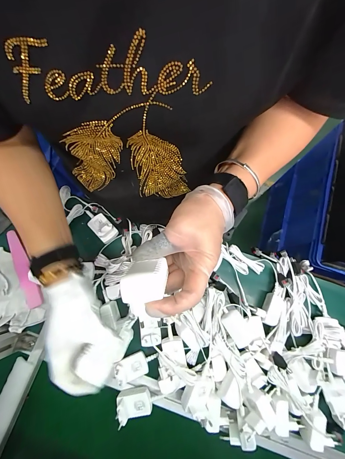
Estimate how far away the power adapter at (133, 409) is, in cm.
39.9
